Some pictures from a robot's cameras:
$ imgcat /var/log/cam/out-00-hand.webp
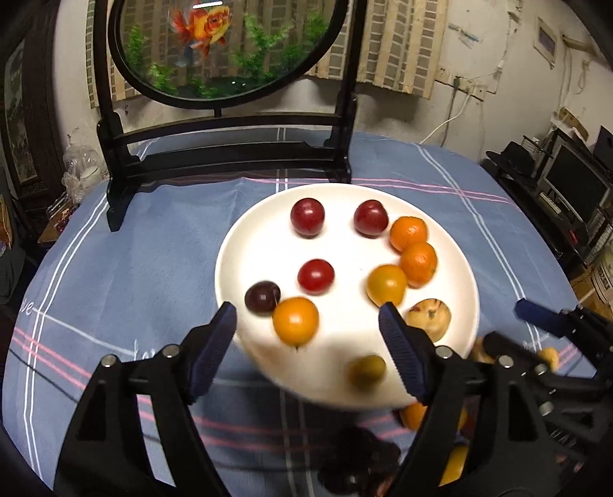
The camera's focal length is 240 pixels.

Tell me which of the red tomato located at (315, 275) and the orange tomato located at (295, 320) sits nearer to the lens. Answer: the orange tomato
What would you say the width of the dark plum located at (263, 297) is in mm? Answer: 25 mm
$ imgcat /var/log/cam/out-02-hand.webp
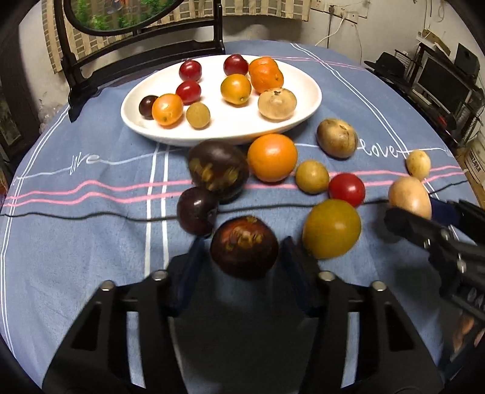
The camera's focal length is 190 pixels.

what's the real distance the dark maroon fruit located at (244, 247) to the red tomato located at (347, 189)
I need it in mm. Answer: 87 mm
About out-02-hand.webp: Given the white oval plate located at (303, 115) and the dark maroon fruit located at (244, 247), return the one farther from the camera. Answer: the white oval plate
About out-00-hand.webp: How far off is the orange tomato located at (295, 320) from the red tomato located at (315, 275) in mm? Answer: 49 mm
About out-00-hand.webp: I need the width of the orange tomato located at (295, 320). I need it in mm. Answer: 34 mm
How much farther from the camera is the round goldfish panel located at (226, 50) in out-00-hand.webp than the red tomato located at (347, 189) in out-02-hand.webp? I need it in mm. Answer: 73 mm
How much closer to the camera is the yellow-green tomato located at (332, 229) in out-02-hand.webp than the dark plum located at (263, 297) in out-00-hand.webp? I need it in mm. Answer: 75 mm
